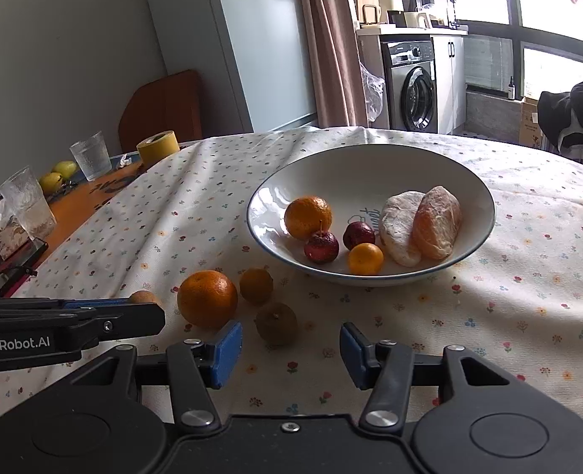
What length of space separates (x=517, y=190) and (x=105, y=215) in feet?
1.78

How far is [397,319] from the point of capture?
191 mm

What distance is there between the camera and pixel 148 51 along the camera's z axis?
1122mm

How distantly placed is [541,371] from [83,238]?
1.686 ft

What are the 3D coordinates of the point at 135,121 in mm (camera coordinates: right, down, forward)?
(-649, -490, 1140)

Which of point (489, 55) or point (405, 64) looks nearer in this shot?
point (405, 64)

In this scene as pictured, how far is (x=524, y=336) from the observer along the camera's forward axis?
0.501 feet

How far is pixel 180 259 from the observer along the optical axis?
11.42 inches

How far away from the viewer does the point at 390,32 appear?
1.31 meters

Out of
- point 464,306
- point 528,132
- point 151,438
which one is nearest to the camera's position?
point 151,438

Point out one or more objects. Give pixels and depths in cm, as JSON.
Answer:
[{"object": "silver front-loading washing machine", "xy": [414, 86], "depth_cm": 158.7}, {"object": "white counter", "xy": [412, 30], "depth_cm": 139.1}, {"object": "brownish-pink curtain", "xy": [330, 51], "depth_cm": 106.2}, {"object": "smooth white bowl", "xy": [471, 177], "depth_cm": 24.8}, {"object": "pale blue-grey wall panel", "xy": [256, 46], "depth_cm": 92.6}]

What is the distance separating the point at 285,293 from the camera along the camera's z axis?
0.23 m

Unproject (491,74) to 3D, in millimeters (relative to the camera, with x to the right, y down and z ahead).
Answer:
(1691, -1404, 2005)

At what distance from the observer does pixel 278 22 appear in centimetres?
94.2

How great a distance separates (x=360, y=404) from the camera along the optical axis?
151 millimetres

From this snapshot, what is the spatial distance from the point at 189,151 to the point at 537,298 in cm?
56.3

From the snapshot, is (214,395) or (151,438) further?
(214,395)

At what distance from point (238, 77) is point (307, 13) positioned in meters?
0.41
